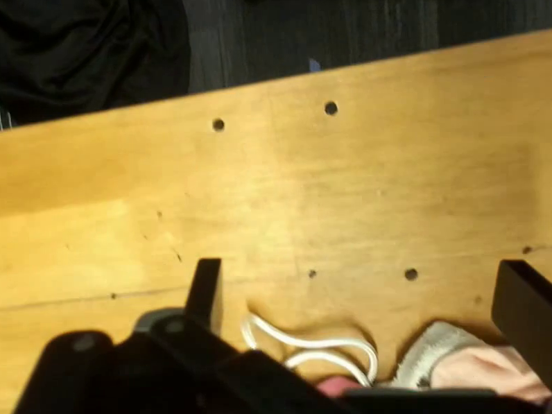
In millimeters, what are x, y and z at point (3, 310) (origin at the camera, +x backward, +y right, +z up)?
(-418, -227, -86)

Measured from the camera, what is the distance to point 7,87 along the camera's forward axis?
1.227 metres

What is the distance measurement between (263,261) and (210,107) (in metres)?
0.119

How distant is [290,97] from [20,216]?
233mm

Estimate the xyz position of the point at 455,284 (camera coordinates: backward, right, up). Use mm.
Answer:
(-361, 126, -55)

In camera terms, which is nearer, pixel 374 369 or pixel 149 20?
pixel 374 369

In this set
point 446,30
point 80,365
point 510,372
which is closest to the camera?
point 80,365

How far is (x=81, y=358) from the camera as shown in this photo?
0.331 feet

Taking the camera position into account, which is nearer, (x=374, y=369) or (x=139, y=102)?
(x=374, y=369)

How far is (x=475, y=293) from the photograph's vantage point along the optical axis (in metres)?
0.360

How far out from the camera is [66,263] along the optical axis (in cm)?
40.1

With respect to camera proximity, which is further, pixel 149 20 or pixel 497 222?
pixel 149 20

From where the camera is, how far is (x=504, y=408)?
93mm

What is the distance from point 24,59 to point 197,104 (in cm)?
105.8

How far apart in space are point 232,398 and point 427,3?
120.4cm

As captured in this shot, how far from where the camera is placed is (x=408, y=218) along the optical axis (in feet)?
1.168

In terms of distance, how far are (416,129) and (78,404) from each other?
11.73 inches

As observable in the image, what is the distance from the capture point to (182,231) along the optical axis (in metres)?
0.382

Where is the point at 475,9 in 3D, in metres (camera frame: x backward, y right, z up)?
(-1.125, 0.436, 0.433)

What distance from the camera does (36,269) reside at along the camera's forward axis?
0.406 m

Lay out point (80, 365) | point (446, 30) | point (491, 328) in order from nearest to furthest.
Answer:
point (80, 365) < point (491, 328) < point (446, 30)

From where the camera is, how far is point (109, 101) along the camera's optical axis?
1240mm

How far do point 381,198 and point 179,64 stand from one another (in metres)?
0.974
